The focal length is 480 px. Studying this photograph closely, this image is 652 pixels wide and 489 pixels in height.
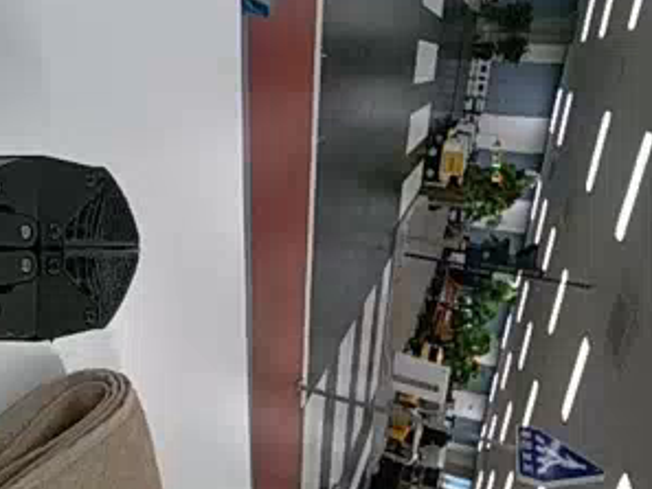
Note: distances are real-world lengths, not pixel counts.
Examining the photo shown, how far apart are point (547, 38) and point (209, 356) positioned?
14.695 meters

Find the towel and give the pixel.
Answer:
[77, 457]

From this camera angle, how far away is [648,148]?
5440 mm

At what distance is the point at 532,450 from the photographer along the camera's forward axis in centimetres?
305.3

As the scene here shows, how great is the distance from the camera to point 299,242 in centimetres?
332.8

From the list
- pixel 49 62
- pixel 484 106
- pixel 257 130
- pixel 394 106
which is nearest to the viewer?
pixel 49 62

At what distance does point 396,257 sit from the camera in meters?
6.856

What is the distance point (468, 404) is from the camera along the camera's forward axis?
40.442ft

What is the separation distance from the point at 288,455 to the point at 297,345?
0.938m

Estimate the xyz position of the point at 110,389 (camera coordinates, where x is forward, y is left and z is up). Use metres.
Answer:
(0.311, 0.146, -0.098)

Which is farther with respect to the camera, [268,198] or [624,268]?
[624,268]

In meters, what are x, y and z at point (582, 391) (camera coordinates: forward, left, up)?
(6.019, -3.156, -1.818)

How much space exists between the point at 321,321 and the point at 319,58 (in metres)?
2.084

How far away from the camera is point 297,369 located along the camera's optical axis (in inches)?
142.37

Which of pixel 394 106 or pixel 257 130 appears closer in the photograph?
pixel 257 130

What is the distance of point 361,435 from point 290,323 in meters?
3.741

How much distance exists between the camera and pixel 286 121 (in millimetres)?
2754

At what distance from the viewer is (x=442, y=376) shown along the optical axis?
7.521 meters
